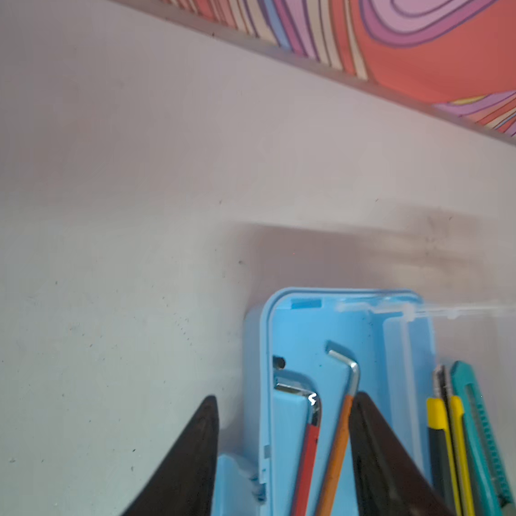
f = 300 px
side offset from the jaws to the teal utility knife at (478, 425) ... 6.3 inches to the right
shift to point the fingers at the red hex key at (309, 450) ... 1.0 inches to the right, 7.1 inches down
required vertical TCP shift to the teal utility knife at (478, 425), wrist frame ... 5.8 inches down
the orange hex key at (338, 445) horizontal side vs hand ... Right
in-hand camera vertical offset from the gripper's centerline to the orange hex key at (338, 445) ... 7.5 inches down
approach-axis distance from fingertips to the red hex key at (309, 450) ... 3.9 inches
